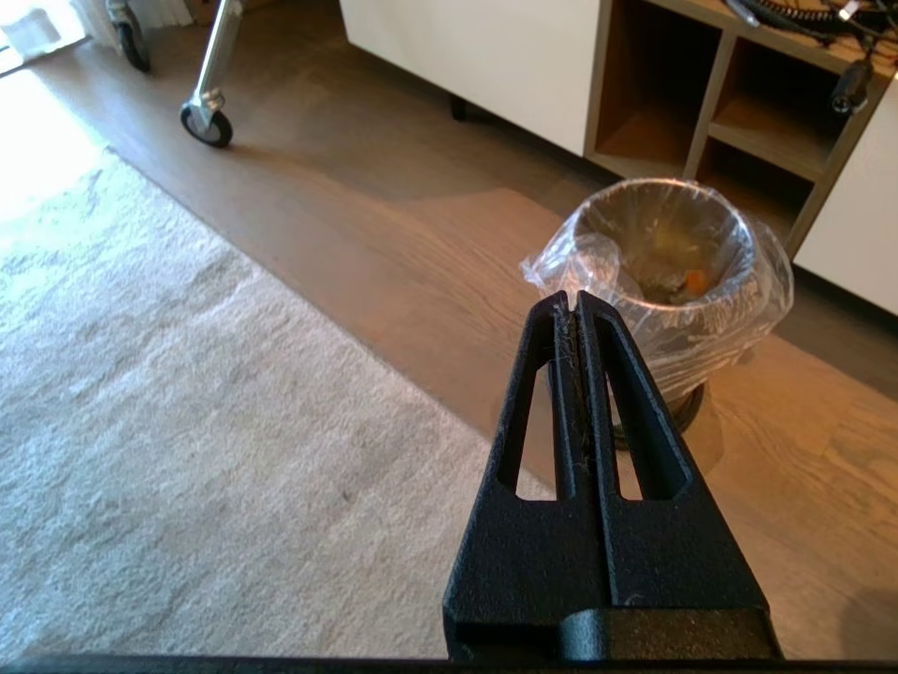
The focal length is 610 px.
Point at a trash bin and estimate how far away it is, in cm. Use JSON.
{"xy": [663, 272], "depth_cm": 82.0}
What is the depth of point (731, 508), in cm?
82.1
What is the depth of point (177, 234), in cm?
110.8
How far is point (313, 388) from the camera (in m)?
0.92
